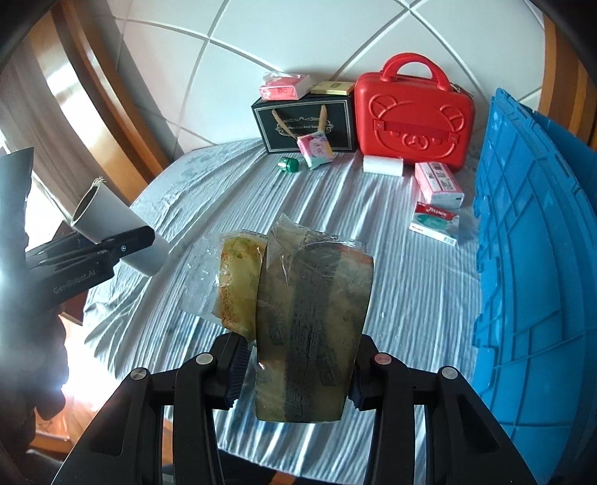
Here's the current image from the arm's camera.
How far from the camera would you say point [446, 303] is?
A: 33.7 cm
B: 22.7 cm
A

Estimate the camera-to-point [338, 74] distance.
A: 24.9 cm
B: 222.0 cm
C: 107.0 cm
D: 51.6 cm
D

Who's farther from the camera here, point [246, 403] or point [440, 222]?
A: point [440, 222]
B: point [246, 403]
A

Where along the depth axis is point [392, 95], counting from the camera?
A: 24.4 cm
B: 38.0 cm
B

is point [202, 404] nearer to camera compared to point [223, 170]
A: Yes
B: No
A

